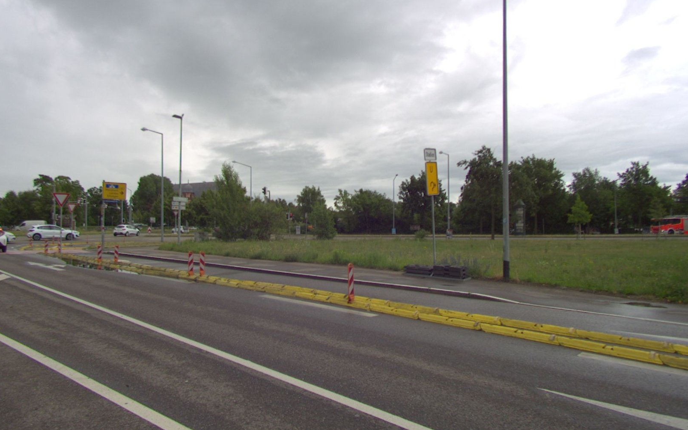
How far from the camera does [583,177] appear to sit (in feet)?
259

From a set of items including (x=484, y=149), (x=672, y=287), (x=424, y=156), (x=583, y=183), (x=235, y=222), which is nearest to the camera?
(x=672, y=287)

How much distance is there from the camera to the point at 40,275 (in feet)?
39.4

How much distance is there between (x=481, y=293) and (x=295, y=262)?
8386 mm

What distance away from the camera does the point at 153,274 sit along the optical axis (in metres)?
13.0

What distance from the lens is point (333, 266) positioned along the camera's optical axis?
15.1 metres

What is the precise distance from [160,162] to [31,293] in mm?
30633

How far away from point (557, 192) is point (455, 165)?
30.6 meters

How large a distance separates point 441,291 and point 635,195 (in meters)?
84.9

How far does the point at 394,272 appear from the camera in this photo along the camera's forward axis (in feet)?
43.1

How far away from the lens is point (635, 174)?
7991 centimetres

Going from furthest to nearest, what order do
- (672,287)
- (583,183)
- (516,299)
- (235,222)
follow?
1. (583,183)
2. (235,222)
3. (672,287)
4. (516,299)

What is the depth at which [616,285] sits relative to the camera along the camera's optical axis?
32.3 ft

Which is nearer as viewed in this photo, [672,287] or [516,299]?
[516,299]

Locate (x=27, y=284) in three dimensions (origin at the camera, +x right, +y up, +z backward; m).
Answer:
(-7.60, -1.63, -9.74)

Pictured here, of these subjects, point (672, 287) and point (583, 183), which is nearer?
point (672, 287)

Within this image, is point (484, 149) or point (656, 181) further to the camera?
point (656, 181)

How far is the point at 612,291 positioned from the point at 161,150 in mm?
35929

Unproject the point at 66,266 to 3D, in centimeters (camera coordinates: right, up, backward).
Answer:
(-1035, -187, -1518)

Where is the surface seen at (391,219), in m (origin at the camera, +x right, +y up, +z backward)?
(8.62, -0.72, -79.12)

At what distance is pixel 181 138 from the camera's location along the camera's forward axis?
26.2 m

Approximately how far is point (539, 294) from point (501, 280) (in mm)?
1624

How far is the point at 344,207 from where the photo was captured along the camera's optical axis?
79.2 m
